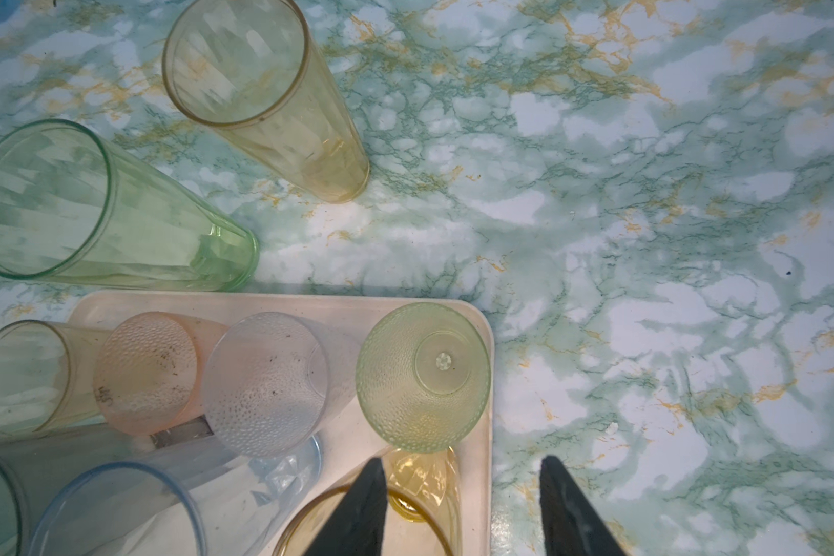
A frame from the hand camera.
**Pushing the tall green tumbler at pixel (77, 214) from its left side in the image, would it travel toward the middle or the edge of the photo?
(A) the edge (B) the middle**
B

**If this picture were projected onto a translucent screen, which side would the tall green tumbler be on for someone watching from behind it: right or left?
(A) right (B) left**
A

